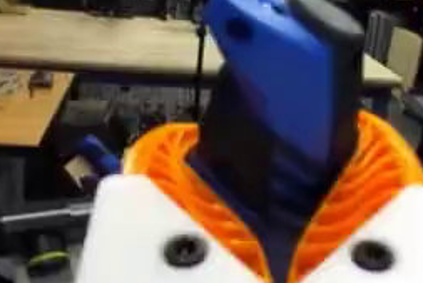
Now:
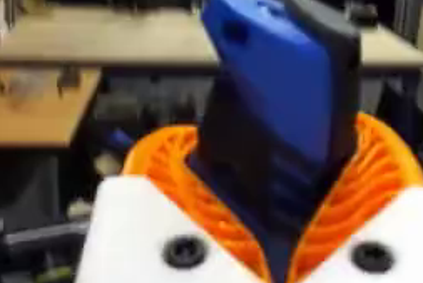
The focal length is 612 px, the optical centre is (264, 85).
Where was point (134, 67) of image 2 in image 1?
[107, 72]
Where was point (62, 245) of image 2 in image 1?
[57, 228]
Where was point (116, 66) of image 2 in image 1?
[88, 69]
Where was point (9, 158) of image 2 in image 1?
out of view
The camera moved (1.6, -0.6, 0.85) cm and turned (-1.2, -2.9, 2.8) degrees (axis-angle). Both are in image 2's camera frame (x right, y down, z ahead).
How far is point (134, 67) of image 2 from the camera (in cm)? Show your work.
In image 1: (107, 72)
Lens distortion: small
With the camera's turn undone = (107, 72) rotated by (1.2, 2.9, -2.8) degrees = (139, 66)
Disparity in x = 139 − 134 = 5 px, too small to triangulate
Estimated depth ≈ 229.1 cm
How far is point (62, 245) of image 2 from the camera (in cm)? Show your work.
In image 1: (57, 228)
Lens distortion: small
With the camera's turn undone = (57, 228) rotated by (1.2, 2.9, -2.8) degrees = (99, 221)
Disparity in x = 99 − 62 = 37 px
Pixels from centre = 99 − 264 = -165 px
Depth = (focal length × move right − pixels from centre × move ahead) / disparity = (612 × 1.6 − (-165) × 0.85) / 37 = (979.2 − (-140.25)) / 37 = 1119.45 / 37 = 30.3 cm
